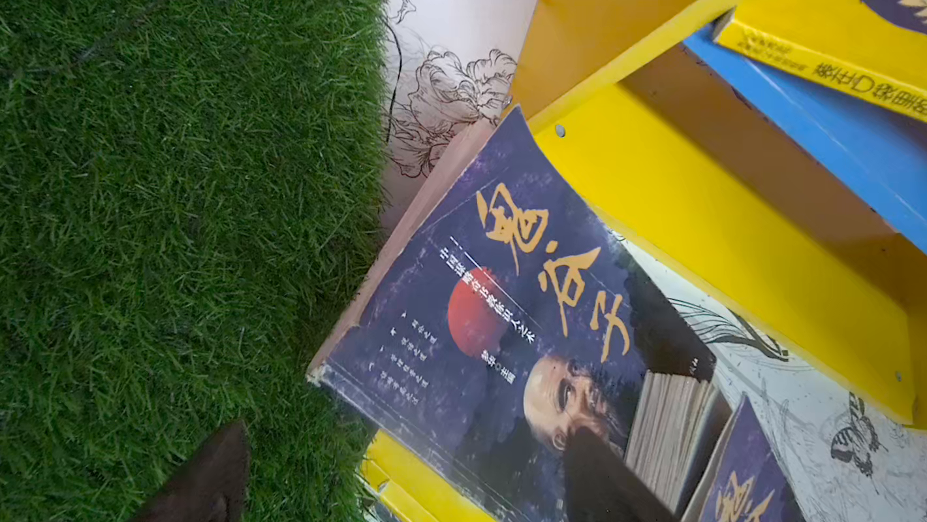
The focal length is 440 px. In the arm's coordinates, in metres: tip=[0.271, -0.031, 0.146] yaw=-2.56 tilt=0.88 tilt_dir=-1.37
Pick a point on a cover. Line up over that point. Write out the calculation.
Cover: at (508, 338)
Where the gripper would land: (294, 410)
Gap right in the picture ≈ 0.098 m
Gap up in the picture ≈ 0.027 m
Picture right, in the arm's axes = (cos(yaw), sin(yaw)) = (cos(-2.56), sin(-2.56)) = (-0.836, -0.549)
Picture up, in the arm's axes = (-sin(yaw), cos(yaw)) = (0.549, -0.836)
Move = gap right · picture right + gap up · picture up = 0.098 · (-0.836, -0.549) + 0.027 · (0.549, -0.836) = (-0.067, -0.076) m
Goal = tip + move = (0.271, -0.031) + (-0.067, -0.076) = (0.204, -0.107) m
Length of the move = √((-0.067)² + (-0.076)²) = 0.101 m
Lined up to begin with (within 0.02 m)? 0.101 ≥ 0.02, so no
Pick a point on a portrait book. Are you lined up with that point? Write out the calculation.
Portrait book: at (913, 17)
Where the gripper would land: (294, 410)
Gap right in the picture ≈ 0.236 m
Gap up in the picture ≈ 0.153 m
Picture right, in the arm's axes = (cos(yaw), sin(yaw)) = (cos(-2.56), sin(-2.56)) = (-0.836, -0.549)
Picture up, in the arm's axes = (-sin(yaw), cos(yaw)) = (0.549, -0.836)
Move = gap right · picture right + gap up · picture up = 0.236 · (-0.836, -0.549) + 0.153 · (0.549, -0.836) = (-0.113, -0.257) m
Goal = tip + move = (0.271, -0.031) + (-0.113, -0.257) = (0.158, -0.288) m
Length of the move = √((-0.113)² + (-0.257)²) = 0.281 m
Lined up (within 0.02 m)? 0.281 ≥ 0.02, so no
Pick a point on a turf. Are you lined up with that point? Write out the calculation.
Turf: at (91, 69)
Where the gripper would land: (294, 410)
Gap right in the picture ≈ -0.098 m
Gap up in the picture ≈ 0.134 m
Picture right, in the arm's axes = (cos(yaw), sin(yaw)) = (cos(-2.56), sin(-2.56)) = (-0.836, -0.549)
Picture up, in the arm's axes = (-sin(yaw), cos(yaw)) = (0.549, -0.836)
Move = gap right · picture right + gap up · picture up = -0.098 · (-0.836, -0.549) + 0.134 · (0.549, -0.836) = (0.155, -0.058) m
Goal = tip + move = (0.271, -0.031) + (0.155, -0.058) = (0.426, -0.089) m
Length of the move = √(0.155² + (-0.058)²) = 0.165 m
Lined up (within 0.02 m)? 0.165 ≥ 0.02, so no
